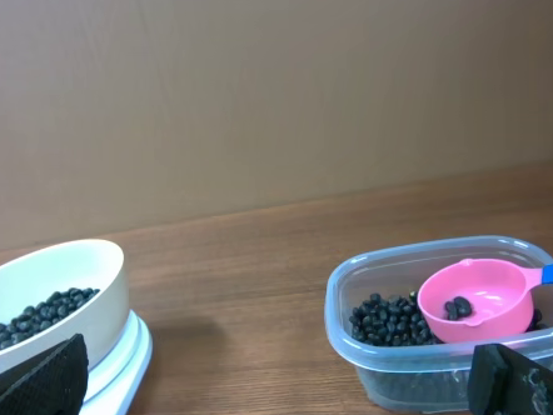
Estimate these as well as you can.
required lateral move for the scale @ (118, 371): left
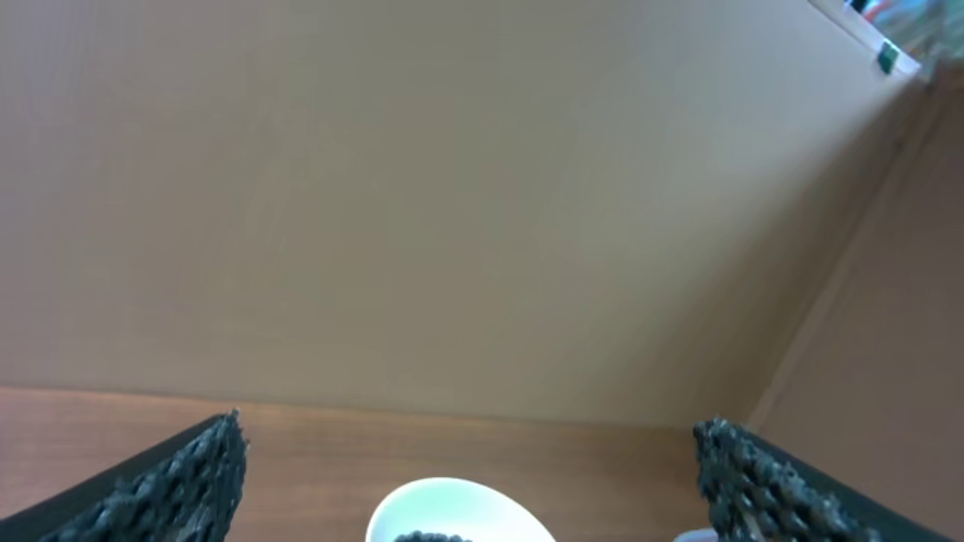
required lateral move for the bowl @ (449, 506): left
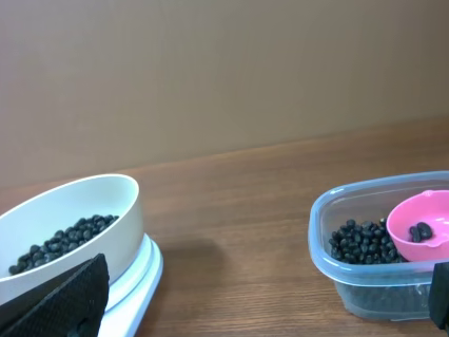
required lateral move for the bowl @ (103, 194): left
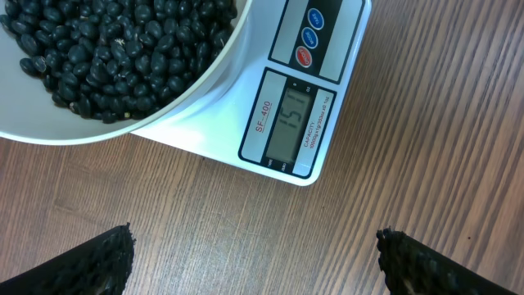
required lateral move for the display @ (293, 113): right
